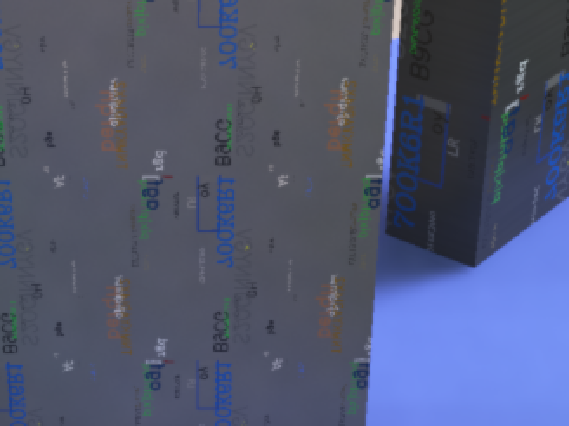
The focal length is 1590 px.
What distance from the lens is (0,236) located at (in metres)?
0.42

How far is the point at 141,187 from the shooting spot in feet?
1.35

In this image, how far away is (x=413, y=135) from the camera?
22.94 inches

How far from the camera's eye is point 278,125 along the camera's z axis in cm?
40.5

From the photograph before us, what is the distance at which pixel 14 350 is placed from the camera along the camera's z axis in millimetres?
434

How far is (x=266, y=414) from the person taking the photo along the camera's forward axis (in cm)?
44.9

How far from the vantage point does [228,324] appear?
434mm
